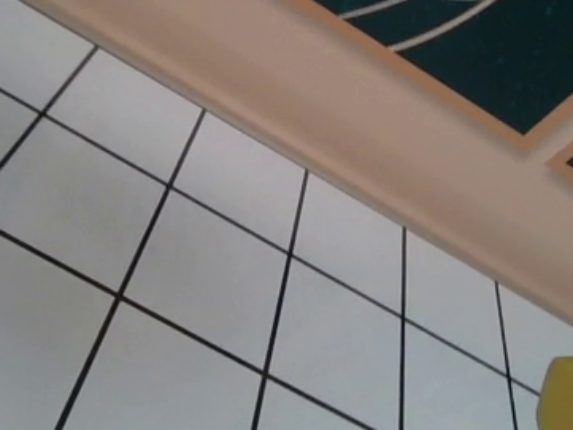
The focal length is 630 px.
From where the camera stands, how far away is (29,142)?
1.273 feet

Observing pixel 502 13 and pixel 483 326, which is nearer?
pixel 502 13

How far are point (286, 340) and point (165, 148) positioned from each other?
161 millimetres

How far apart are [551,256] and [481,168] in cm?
11.8

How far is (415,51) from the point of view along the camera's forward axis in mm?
488

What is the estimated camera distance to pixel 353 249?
502 millimetres

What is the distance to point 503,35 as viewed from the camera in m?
0.47

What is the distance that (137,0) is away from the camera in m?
0.49

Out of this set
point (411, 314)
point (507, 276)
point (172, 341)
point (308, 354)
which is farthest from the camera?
point (507, 276)

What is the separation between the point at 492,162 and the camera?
1.782 feet

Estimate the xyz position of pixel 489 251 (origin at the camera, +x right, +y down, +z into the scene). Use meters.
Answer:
(0.184, 0.032, 0.599)

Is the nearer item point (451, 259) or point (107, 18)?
point (107, 18)

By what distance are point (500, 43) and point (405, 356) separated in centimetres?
23.9

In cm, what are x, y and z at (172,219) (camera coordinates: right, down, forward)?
(-7.7, 0.3, 41.7)

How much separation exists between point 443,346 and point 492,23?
242mm

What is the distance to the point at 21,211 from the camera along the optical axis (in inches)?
14.00

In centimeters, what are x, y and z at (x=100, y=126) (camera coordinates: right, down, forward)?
(-13.1, -6.3, 43.0)

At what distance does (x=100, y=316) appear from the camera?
13.64 inches

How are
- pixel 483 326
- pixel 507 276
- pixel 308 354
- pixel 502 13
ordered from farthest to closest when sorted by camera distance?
pixel 507 276 > pixel 483 326 > pixel 502 13 > pixel 308 354

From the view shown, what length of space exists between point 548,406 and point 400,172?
0.47 metres

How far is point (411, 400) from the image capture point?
0.44 metres

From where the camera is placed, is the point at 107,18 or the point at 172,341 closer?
the point at 172,341

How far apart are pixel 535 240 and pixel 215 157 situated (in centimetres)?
30.6
